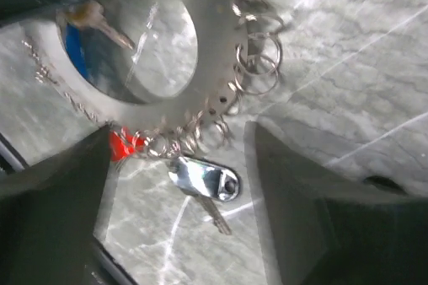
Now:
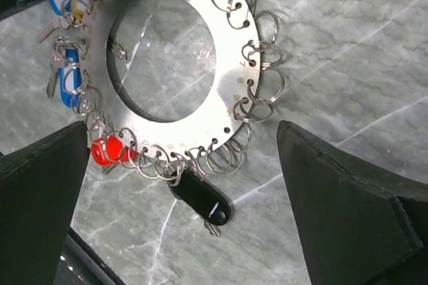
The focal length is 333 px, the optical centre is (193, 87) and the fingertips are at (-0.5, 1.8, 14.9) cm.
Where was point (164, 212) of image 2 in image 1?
[175, 212]
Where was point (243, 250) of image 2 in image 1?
[259, 256]
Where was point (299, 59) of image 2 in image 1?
[320, 51]
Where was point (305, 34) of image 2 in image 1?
[327, 22]
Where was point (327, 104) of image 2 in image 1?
[351, 101]
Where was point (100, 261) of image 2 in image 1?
[112, 258]
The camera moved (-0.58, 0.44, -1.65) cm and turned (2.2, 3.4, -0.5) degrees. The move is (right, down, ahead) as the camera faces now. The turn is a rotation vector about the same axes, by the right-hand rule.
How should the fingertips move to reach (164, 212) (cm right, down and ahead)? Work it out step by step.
Same point in image 1: (175, 212)
Lens distortion: small
Corrected for the turn = (175, 212) rotated by (-2.2, -3.4, 0.5) degrees = (153, 227)
Disparity in y = 227 - 212 = 15 px
Pixels from centre = 227 - 87 = 140 px
Depth = (focal length · move down - pixels from centre · move ahead) / disparity = (333 · 0.44 - 140 · (-1.65)) / 15 = (146.52 - (-231)) / 15 = 377.52 / 15 = 25.2 cm
Right of the camera = (x - centre x) · depth / focal length = (164 - 193) · 25.2 / 333 = -2.2 cm
Down from the camera = (y - centre y) · depth / focal length = (212 - 87) · 25.2 / 333 = 9.5 cm
From the fingertips = (right, down, depth) - fingertips = (-2.2, 9.5, 25.2) - (-0.5, 1.8, 14.9) = (-1.7, 7.7, 10.3) cm
If I closed now, would that point be between the fingertips? no
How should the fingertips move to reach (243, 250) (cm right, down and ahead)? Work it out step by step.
Same point in image 1: (259, 256)
Lens distortion: small
Corrected for the turn = (259, 256) rotated by (-2.2, -3.4, 0.5) degrees = (238, 271)
Disparity in y = 271 - 250 = 21 px
Pixels from centre = 271 - 87 = 184 px
Depth = (focal length · move down - pixels from centre · move ahead) / disparity = (333 · 0.44 - 184 · (-1.65)) / 21 = (146.52 - (-303.6)) / 21 = 450.12 / 21 = 21.4 cm
Right of the camera = (x - centre x) · depth / focal length = (243 - 193) · 21.4 / 333 = 3.2 cm
Down from the camera = (y - centre y) · depth / focal length = (250 - 87) · 21.4 / 333 = 10.5 cm
From the fingertips = (right, down, depth) - fingertips = (3.2, 10.5, 21.4) - (-0.5, 1.8, 14.9) = (3.7, 8.7, 6.5) cm
If I closed now, would that point be between the fingertips? no
